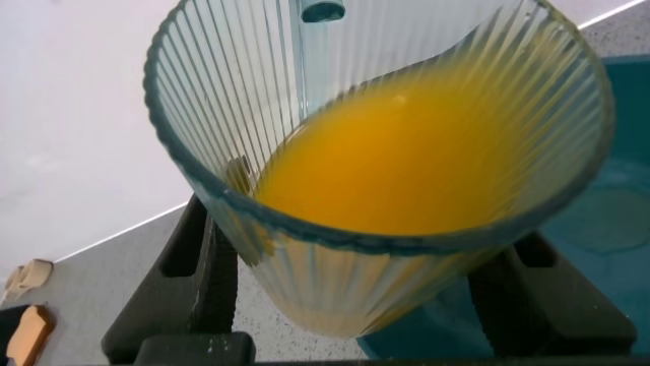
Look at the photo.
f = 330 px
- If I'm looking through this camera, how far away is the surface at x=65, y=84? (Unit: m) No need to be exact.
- 0.36 meters.
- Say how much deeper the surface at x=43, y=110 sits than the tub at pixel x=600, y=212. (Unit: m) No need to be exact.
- 0.16 meters.
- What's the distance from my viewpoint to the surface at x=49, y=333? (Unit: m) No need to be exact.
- 0.65 meters.
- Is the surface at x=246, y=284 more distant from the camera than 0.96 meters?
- No.
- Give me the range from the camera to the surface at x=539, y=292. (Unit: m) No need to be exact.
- 0.07 meters.
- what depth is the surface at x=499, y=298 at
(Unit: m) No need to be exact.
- 0.08 meters.
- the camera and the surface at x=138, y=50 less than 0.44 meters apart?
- Yes.
